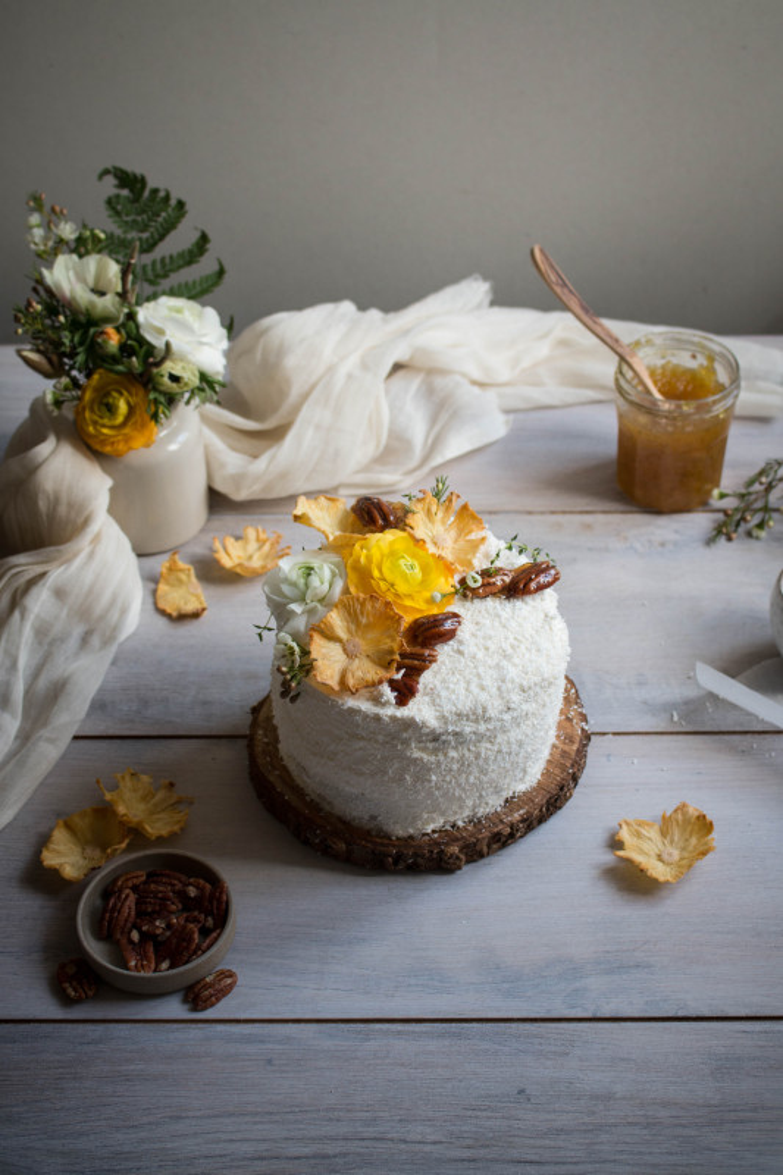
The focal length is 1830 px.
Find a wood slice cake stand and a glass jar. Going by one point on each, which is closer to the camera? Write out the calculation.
Wood slice cake stand: at (422, 845), depth: about 95.9 cm
Glass jar: at (676, 420), depth: about 113.5 cm
Depths: 95.9 < 113.5
Closer: wood slice cake stand
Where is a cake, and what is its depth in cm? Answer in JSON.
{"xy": [415, 667], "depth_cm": 90.0}
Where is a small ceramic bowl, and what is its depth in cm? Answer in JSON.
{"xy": [110, 949], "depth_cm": 92.3}
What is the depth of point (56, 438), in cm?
110.3
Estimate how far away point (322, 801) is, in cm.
97.8
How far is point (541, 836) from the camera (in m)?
0.985
